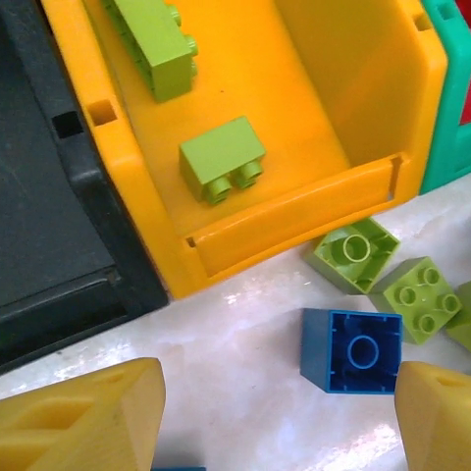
Measured from the fingertips, the upturned blue brick at <351, 350> is eight centimetres away.
